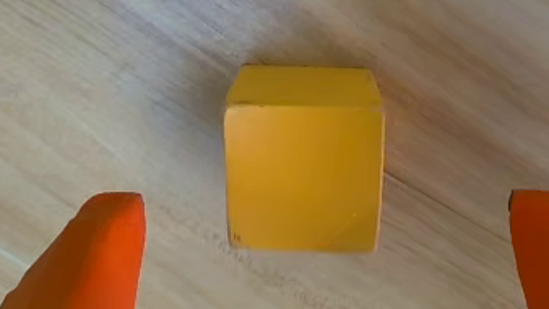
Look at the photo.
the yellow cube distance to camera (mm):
154
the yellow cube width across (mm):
38
